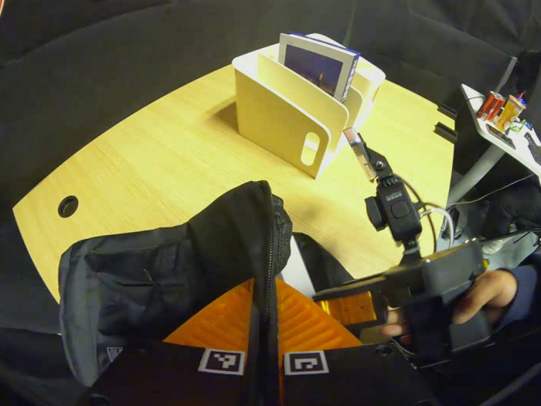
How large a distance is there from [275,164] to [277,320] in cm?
42.5

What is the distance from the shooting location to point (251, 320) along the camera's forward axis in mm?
101

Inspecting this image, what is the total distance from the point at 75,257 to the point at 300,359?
36.8cm

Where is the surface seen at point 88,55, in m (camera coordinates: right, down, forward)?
(-0.361, -0.326, 0.302)

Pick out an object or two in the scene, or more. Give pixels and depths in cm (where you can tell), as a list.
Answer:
- cream bookshelf (280,116): 41.8 cm
- wooden table (171,151): 49.2 cm
- black schoolbag (141,274): 30.6 cm
- desk (525,154)

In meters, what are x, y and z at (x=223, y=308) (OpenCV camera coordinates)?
(-0.022, 0.059, 0.109)

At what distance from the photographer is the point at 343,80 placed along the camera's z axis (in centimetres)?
40.9

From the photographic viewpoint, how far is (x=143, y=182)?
0.443 meters

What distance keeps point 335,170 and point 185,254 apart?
13.80 inches

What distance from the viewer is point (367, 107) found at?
584 mm

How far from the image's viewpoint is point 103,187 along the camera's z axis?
425 mm

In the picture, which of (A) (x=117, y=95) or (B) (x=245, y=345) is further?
(A) (x=117, y=95)

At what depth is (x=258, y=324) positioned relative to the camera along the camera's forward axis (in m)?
0.099

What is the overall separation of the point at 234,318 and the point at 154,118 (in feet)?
1.979

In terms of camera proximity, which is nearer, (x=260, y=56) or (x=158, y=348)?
(x=158, y=348)

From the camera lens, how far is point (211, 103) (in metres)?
0.592

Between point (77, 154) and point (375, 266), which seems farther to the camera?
point (77, 154)

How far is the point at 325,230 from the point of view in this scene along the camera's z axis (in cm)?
42.7
